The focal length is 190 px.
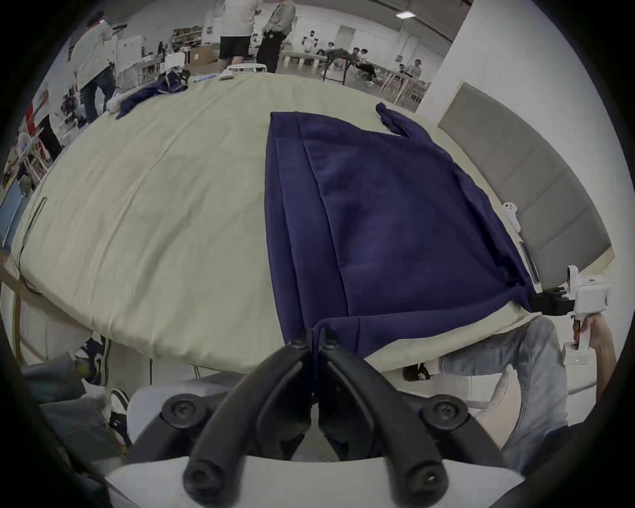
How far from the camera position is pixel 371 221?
203mm

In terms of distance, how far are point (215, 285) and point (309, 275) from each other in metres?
0.092

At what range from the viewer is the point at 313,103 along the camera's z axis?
0.425 metres

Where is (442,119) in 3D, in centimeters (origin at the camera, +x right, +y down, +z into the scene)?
(79.0, -85.6, 81.5)

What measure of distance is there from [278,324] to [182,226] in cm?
15.4

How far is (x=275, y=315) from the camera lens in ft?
0.487

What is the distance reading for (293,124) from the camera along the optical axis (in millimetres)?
290

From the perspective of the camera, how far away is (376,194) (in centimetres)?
22.6

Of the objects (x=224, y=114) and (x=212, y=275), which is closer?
(x=212, y=275)

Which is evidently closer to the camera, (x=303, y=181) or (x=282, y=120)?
(x=303, y=181)

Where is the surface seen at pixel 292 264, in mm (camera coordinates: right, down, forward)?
(-22, 8, 161)

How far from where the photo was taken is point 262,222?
204 millimetres

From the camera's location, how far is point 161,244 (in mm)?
161

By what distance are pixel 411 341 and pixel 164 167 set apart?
0.423m

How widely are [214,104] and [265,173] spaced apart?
35.8cm

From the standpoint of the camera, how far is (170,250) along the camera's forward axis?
16.3 centimetres

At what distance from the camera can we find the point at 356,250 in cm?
18.6

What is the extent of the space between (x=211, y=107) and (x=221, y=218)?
1.233 feet

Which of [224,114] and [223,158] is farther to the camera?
[224,114]

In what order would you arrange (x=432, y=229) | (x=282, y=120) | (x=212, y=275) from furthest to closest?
(x=282, y=120) → (x=432, y=229) → (x=212, y=275)

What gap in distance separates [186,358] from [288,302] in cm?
11.3

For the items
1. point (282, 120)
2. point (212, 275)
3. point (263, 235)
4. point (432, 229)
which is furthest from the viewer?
point (282, 120)

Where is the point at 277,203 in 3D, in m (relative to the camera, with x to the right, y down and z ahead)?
(-0.045, -0.058, 0.204)
